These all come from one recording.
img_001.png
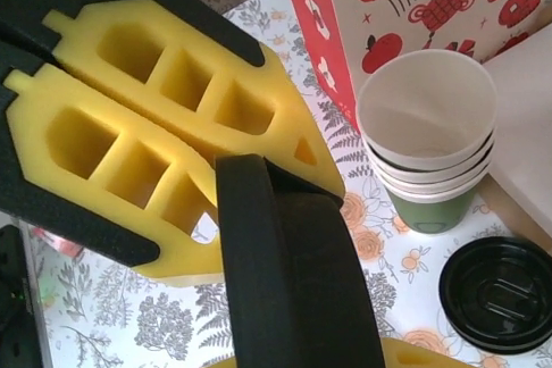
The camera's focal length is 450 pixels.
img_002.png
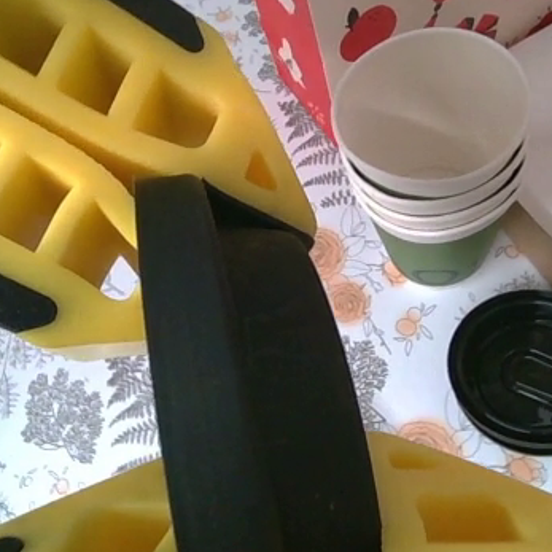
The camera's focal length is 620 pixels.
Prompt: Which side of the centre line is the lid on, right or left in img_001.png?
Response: right

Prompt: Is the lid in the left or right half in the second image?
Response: right

